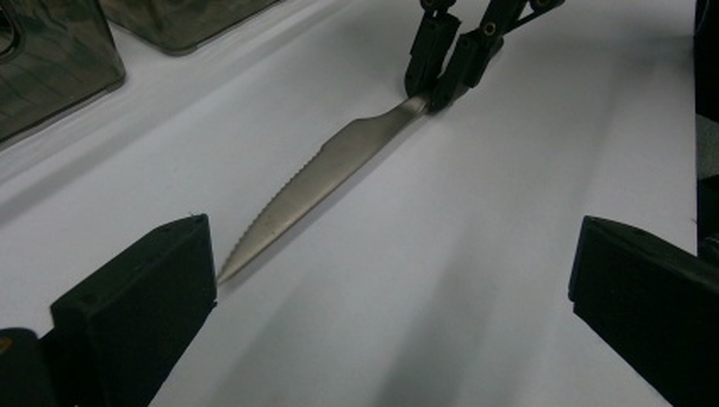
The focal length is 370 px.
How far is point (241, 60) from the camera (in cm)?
19.8
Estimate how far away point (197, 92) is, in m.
0.179
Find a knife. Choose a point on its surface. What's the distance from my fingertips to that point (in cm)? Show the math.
Where the fingertips would meet: at (390, 228), depth ≈ 11.4 cm
Knife: at (353, 146), depth ≈ 16.9 cm
Ahead = object depth - fingertip depth = 16.9 - 11.4 = 5.5 cm
Right of the fingertips ≈ -1.2 cm
Down from the fingertips ≈ -3.4 cm
Distance = √(ahead² + right² + down²) = √(5.5² + (-1.2)² + (-3.4)²) = 6.6 cm
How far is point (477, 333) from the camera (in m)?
0.130
